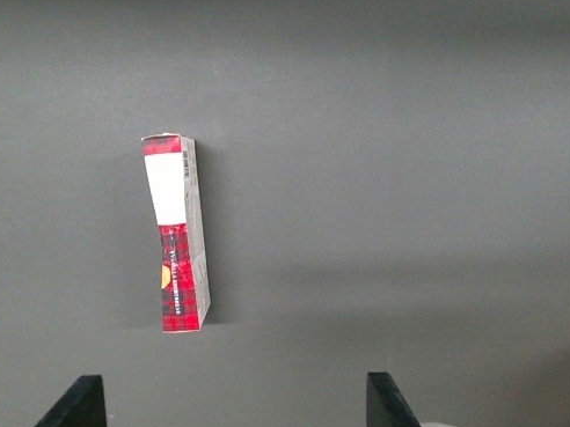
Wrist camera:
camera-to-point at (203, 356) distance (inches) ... 21.8
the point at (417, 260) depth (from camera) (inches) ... 21.5
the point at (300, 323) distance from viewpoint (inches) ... 21.8
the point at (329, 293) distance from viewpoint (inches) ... 21.6
